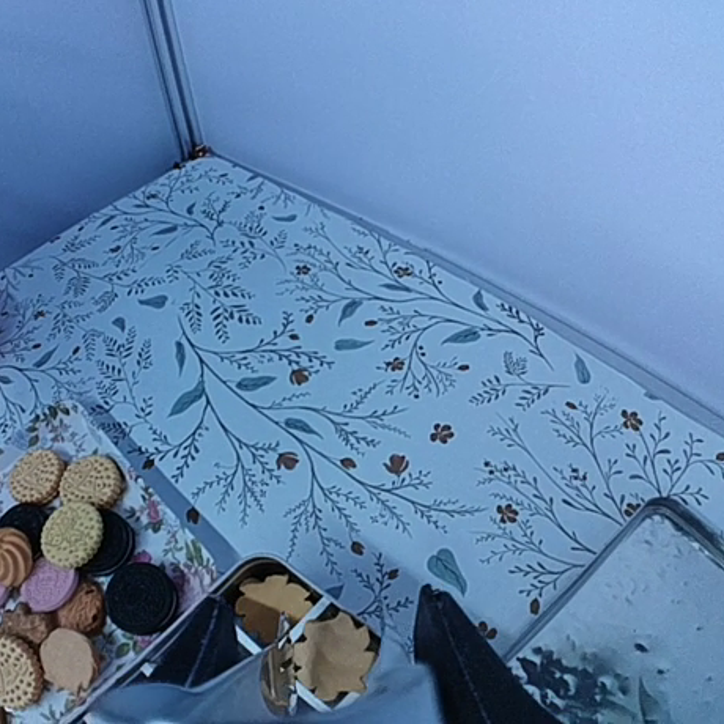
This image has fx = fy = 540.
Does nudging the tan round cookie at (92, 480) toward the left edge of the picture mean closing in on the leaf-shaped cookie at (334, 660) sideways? No
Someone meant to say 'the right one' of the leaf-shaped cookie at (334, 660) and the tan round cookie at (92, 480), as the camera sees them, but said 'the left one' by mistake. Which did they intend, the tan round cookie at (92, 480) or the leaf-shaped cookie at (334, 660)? The leaf-shaped cookie
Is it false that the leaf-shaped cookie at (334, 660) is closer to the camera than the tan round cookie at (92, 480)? No
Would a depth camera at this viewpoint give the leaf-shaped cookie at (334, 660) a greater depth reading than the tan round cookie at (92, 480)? No
